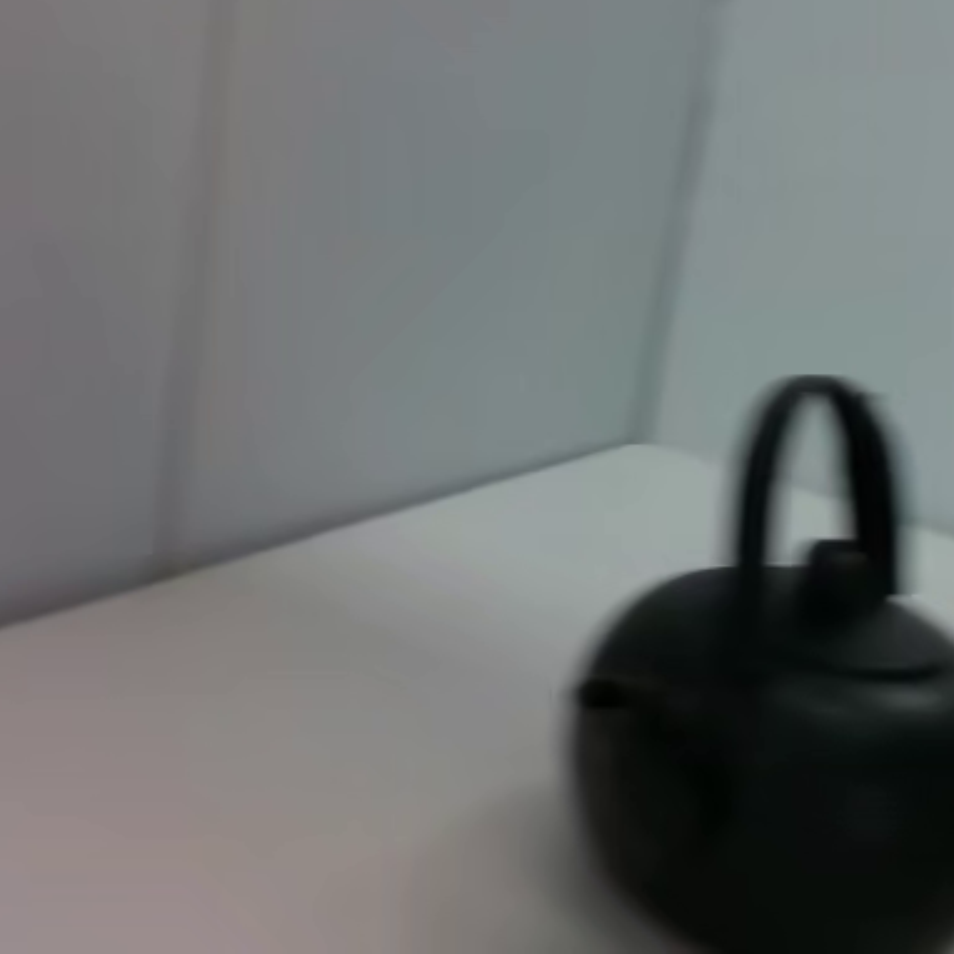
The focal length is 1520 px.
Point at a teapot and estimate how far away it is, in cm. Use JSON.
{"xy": [792, 795], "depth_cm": 38.2}
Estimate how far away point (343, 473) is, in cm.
69.0
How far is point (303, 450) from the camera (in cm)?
66.0
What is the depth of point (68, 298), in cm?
52.9
